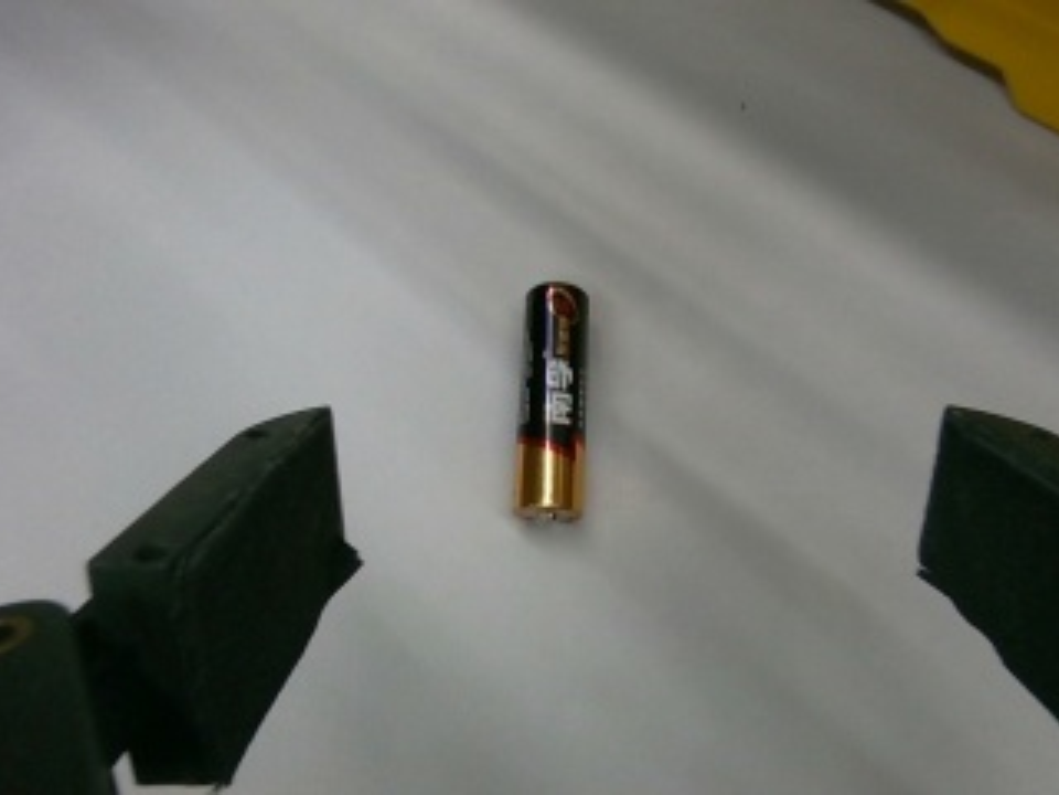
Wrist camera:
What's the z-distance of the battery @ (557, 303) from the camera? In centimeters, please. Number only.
15.4
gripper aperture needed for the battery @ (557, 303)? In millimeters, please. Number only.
13
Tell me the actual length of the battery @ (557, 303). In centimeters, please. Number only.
5.1
